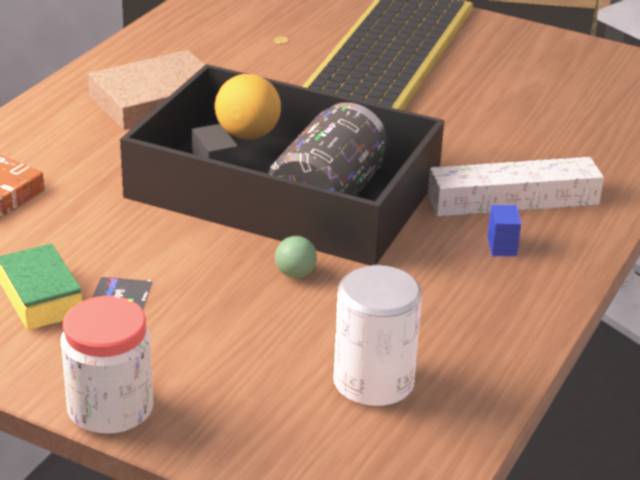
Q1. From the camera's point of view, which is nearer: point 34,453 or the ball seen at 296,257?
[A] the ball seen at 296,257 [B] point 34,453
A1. A

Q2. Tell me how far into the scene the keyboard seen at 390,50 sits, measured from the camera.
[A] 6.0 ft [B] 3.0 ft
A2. A

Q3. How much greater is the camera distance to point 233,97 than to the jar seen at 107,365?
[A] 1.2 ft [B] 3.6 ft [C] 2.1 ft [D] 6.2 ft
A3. A

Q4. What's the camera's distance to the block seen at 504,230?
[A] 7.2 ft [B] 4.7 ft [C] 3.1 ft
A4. B

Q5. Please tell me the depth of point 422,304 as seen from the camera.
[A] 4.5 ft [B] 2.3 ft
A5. A

